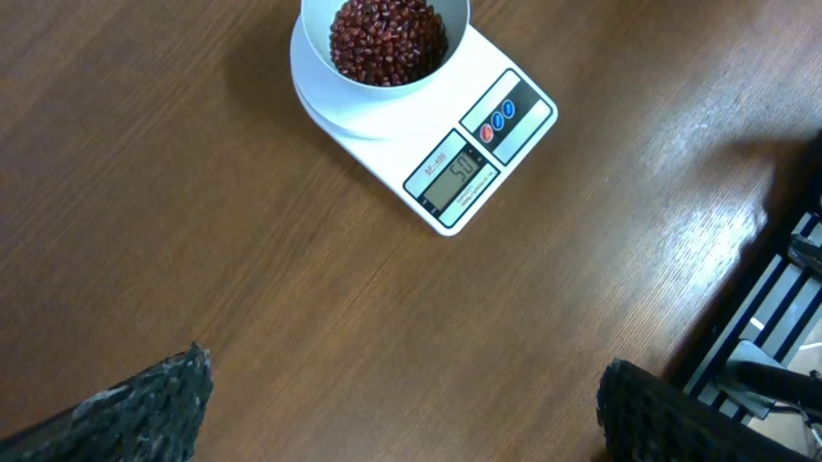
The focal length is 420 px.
Check the wrist cam and decide if the hand goes up or down to aim at the bowl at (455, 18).
up
How much reach is still needed along the approach axis to get level with the scale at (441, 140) in cm? No need to be exact. Leave out the unit.
28
From the wrist camera, does the bowl show up left or right of the gripper?
right
So is the scale left of the fingers, or right of them?
right
